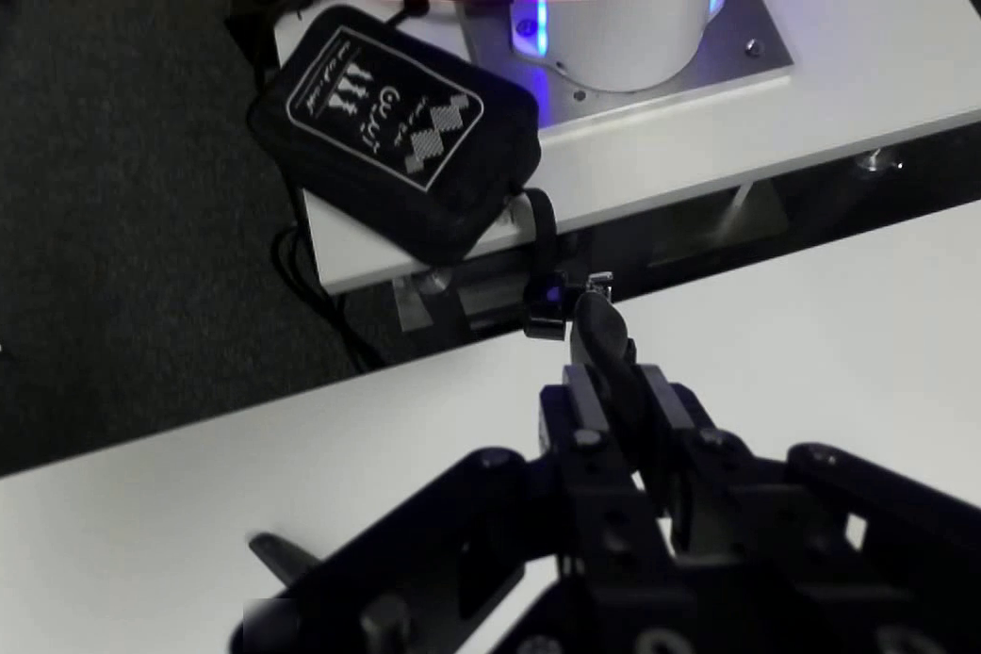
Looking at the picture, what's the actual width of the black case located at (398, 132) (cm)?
14.7 centimetres
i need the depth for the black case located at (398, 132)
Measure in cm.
47.8 centimetres
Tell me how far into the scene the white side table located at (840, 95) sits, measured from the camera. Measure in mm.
547 millimetres
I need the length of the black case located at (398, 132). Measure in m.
0.214 metres
